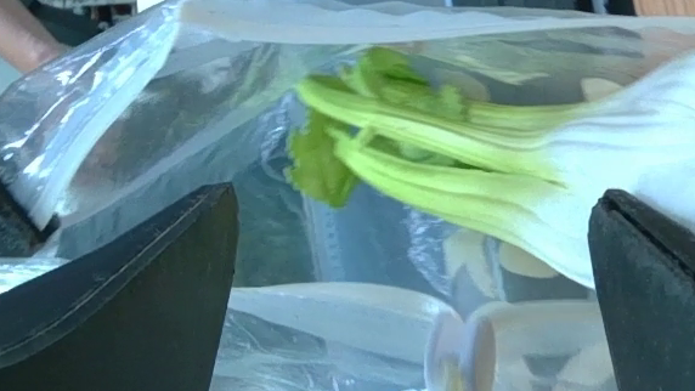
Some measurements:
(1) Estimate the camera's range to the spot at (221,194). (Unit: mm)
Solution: 146
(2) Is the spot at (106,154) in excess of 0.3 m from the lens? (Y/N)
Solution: N.
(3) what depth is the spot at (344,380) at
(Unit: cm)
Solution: 17.9
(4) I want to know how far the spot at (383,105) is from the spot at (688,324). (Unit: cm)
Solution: 7.8
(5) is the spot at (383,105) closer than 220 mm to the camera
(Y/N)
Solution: Y.
